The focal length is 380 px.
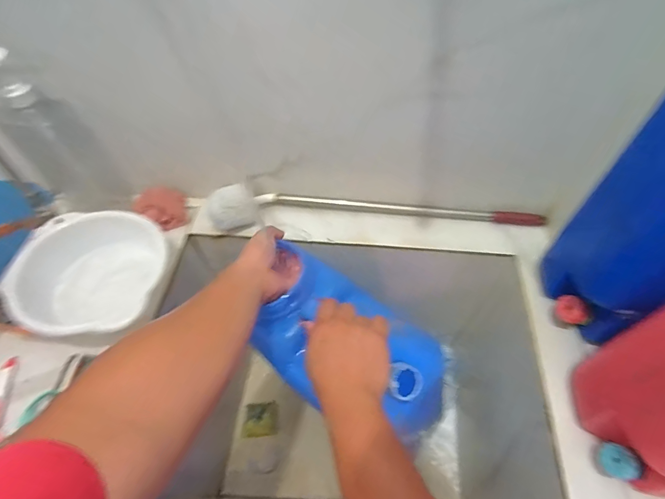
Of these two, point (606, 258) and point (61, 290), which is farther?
point (61, 290)

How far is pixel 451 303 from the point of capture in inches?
33.11

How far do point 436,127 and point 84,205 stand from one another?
63.9cm

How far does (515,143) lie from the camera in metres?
0.585

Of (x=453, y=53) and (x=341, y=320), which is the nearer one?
(x=341, y=320)

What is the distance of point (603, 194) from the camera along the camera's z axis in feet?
1.507

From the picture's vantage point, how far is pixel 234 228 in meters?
0.680

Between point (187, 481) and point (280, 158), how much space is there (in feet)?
1.923

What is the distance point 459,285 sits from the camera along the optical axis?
806mm

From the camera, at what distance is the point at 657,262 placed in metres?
0.380

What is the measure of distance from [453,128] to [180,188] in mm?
489

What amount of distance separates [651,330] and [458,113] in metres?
0.370

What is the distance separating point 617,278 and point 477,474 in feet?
1.733

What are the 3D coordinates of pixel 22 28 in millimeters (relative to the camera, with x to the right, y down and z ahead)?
(-374, -268, 505)

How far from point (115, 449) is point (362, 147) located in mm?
517

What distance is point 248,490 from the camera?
80.0cm

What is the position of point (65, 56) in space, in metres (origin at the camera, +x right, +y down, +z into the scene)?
(-0.350, -0.254, 0.542)

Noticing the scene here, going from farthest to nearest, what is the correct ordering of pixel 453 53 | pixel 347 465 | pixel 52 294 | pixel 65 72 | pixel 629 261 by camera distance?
pixel 52 294, pixel 65 72, pixel 453 53, pixel 629 261, pixel 347 465

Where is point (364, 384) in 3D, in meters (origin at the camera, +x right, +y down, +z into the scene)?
(0.033, 0.138, 0.381)

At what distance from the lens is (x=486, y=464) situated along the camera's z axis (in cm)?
72.3

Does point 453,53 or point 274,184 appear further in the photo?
point 274,184

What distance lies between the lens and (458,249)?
655 mm

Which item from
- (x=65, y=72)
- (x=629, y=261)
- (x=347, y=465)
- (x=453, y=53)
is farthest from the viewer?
(x=65, y=72)
